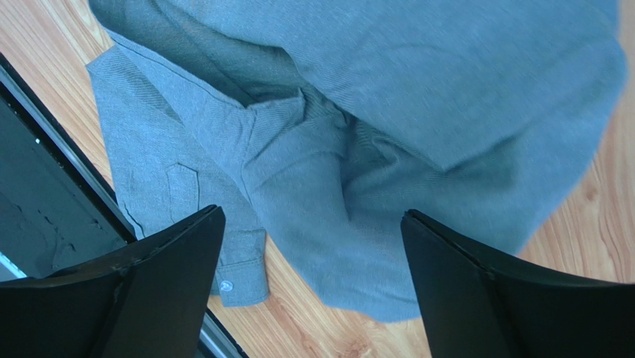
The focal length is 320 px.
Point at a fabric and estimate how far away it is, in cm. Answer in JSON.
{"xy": [338, 115], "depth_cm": 19.8}
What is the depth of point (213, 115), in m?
0.186
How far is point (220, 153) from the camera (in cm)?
19.4
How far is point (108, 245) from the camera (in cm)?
30.2
